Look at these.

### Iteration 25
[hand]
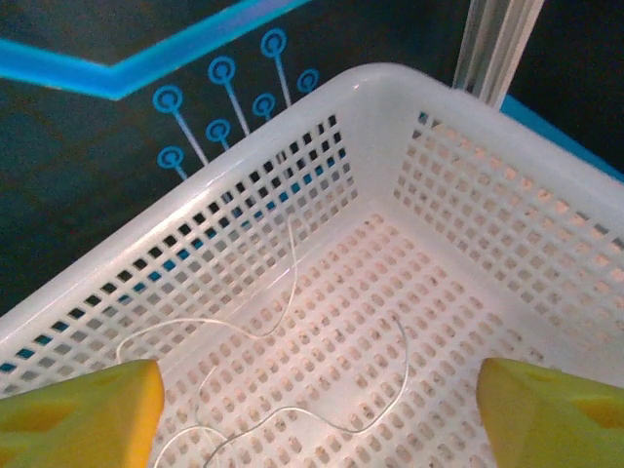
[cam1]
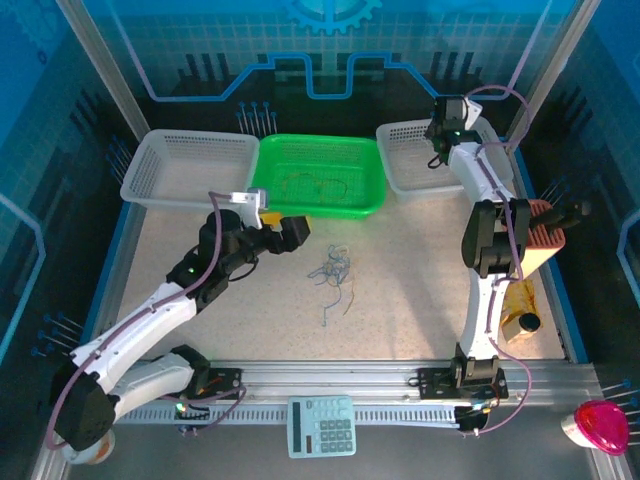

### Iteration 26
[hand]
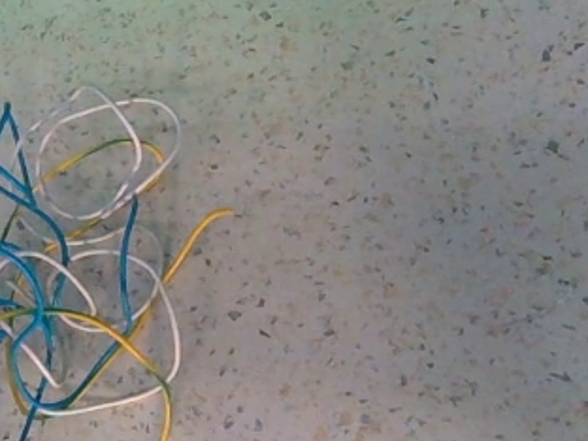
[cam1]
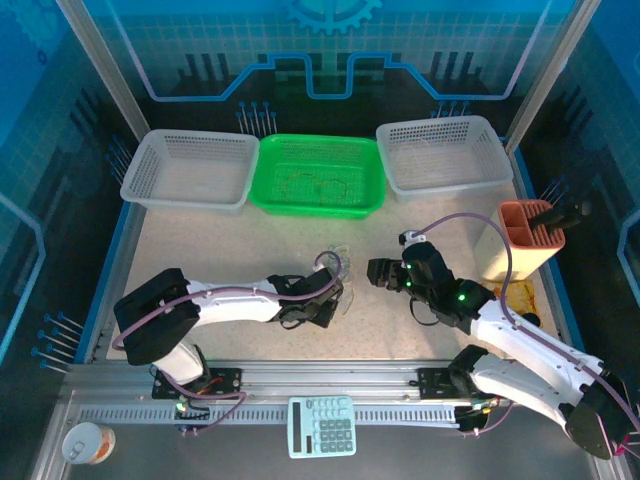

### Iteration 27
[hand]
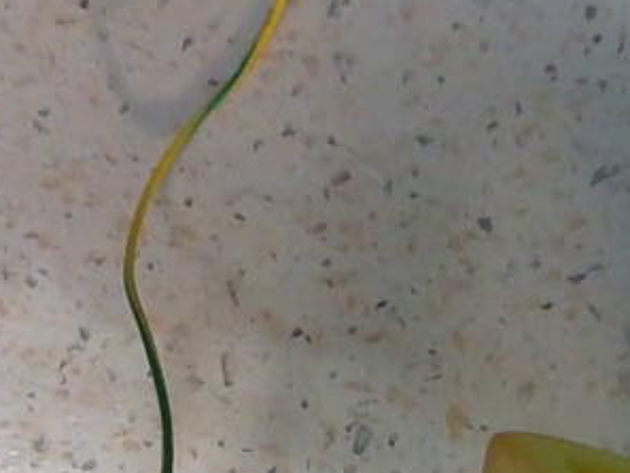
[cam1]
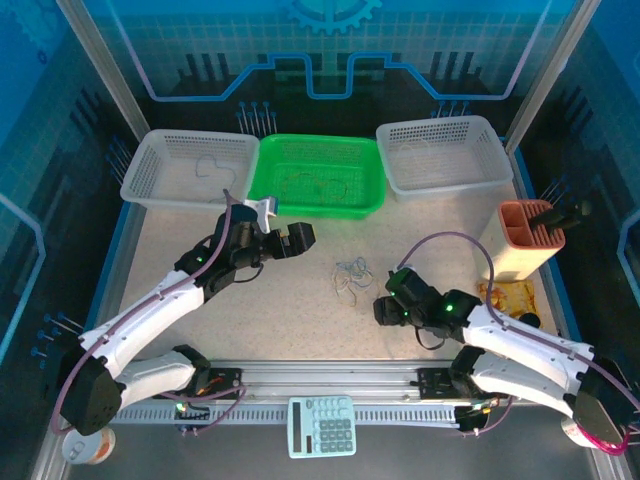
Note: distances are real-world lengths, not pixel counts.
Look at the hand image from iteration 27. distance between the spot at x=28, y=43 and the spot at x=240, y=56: 4.2 centimetres
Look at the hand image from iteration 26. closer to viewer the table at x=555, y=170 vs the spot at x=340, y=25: the table at x=555, y=170
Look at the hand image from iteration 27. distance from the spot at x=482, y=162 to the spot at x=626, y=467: 7.1 centimetres
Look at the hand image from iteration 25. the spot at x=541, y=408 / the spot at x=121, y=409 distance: 8.1 centimetres
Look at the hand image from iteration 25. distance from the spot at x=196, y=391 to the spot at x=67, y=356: 8.2 centimetres
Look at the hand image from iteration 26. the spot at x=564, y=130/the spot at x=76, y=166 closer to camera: the spot at x=564, y=130
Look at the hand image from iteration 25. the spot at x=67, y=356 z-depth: 21.7 centimetres
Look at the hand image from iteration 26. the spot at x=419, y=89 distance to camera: 25.2 centimetres
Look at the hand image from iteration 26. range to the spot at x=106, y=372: 24.8 centimetres
